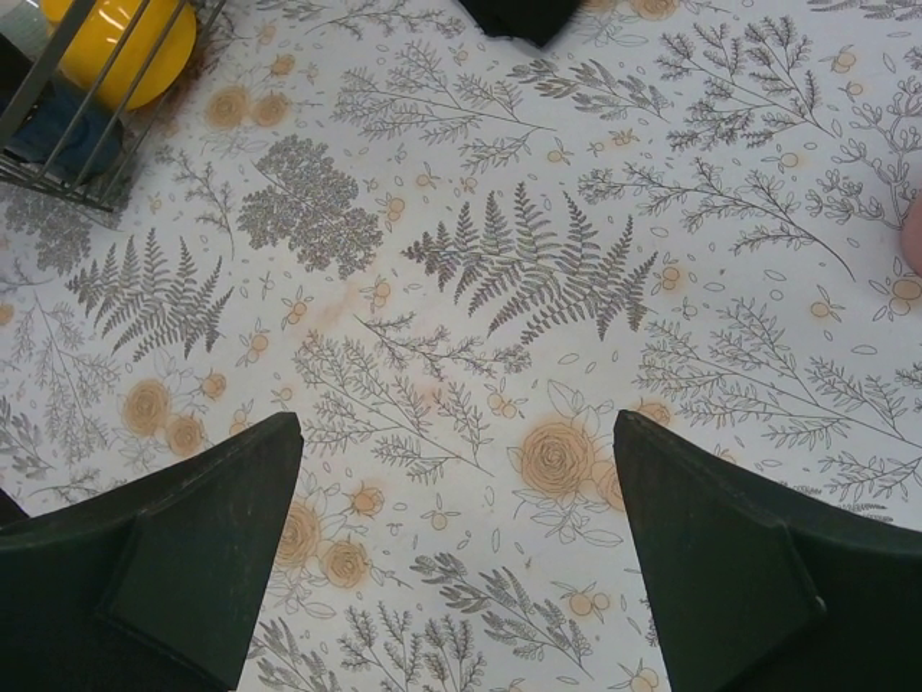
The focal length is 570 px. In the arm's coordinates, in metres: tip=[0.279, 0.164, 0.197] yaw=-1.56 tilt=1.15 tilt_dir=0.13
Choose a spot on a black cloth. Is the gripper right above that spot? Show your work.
Black cloth: at (533, 20)
Going straight down, the gripper lands at: (544, 466)
Gap right in the image ≈ 0.008 m
Gap up in the image ≈ 0.281 m
Image right, in the arm's axes = (cos(yaw), sin(yaw)) = (cos(-1.56), sin(-1.56)) = (0.011, -1.000)
Image up, in the arm's axes = (-sin(yaw), cos(yaw)) = (1.000, 0.011)
Move = gap right × image right + gap up × image up = 0.008 × (0.011, -1.000) + 0.281 × (1.000, 0.011) = (0.281, -0.005) m
Goal = tip + move = (0.279, 0.164) + (0.281, -0.005) = (0.560, 0.159) m
Length of the move = √(0.281² + (-0.005)²) = 0.281 m
Lined up (within 0.02 m)? 0.281 ≥ 0.02, so no
